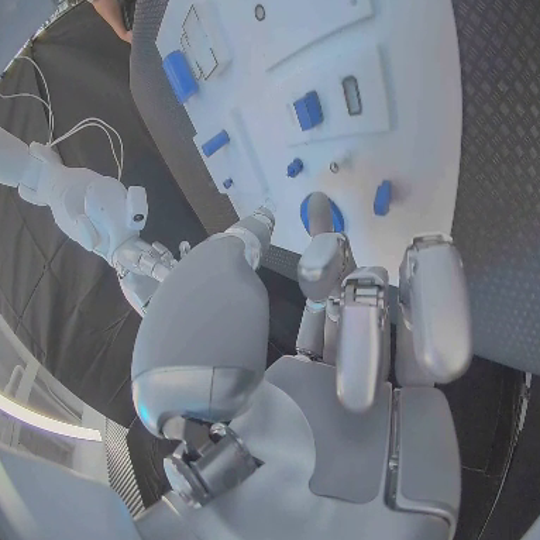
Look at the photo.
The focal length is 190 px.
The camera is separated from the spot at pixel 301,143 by 0.170 meters.
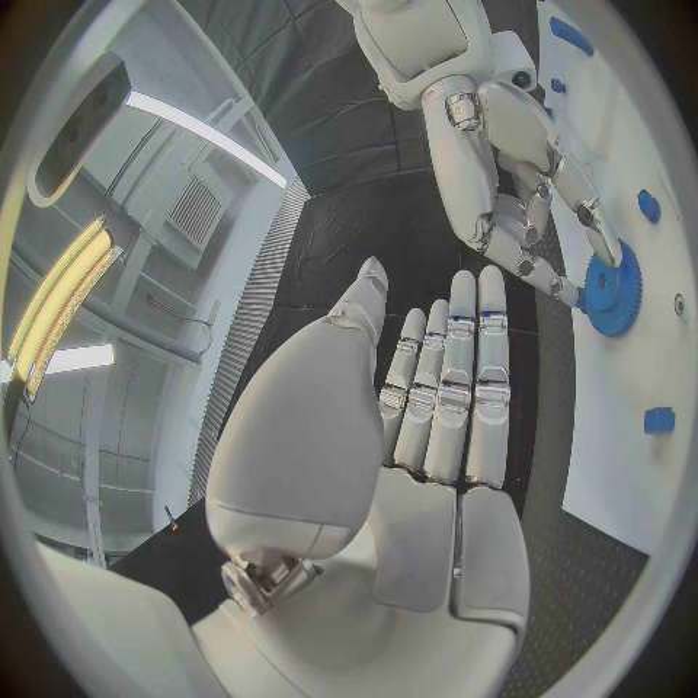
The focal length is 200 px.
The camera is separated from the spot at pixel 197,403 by 1.342 meters.
